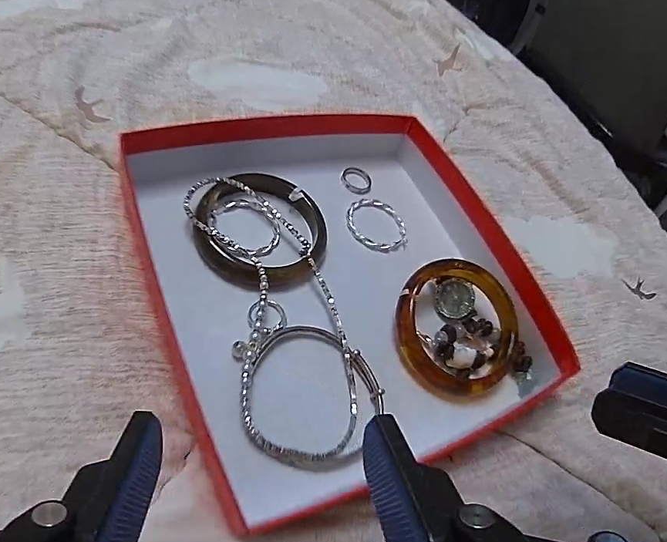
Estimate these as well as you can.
[INFO] pixel x=111, y=352 z distance from camera (cm): 19
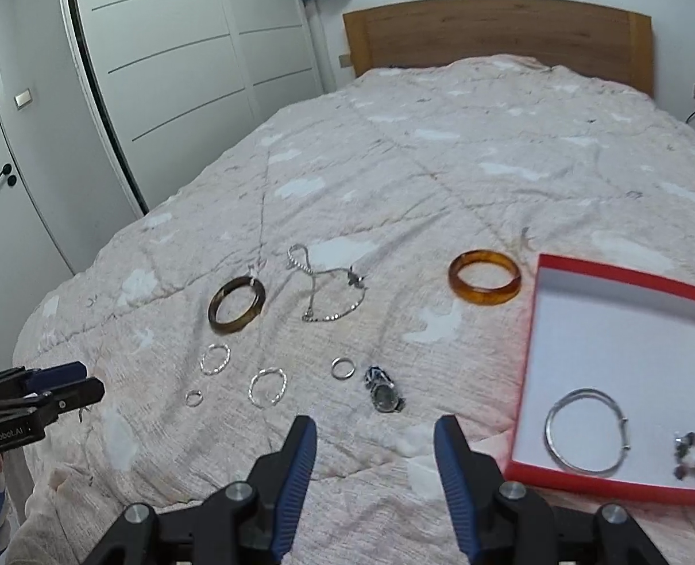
[INFO] pixel x=362, y=261 z distance from camera (cm): 39
